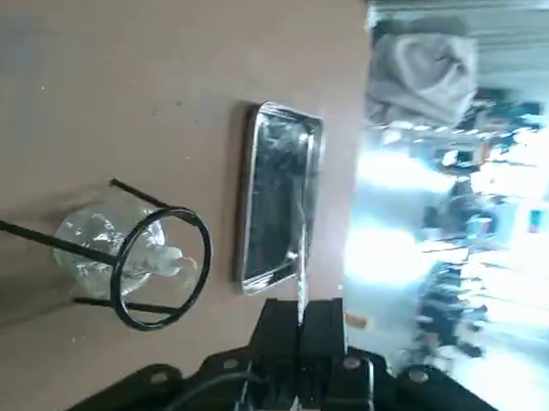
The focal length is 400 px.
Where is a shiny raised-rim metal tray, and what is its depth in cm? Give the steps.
Position in the image: (283, 139)
Endpoints: (271, 285), (287, 107)
Size in the image = √((287 − 271)² + (285 − 107)²) = 179 px
Physical size ≈ 27.2 cm
Distance = focal length × physical size / size in the image = 400 × 27.2 / 179 = 60.8 cm
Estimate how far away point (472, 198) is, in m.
5.730
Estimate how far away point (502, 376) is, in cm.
553.5
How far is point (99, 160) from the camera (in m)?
0.334
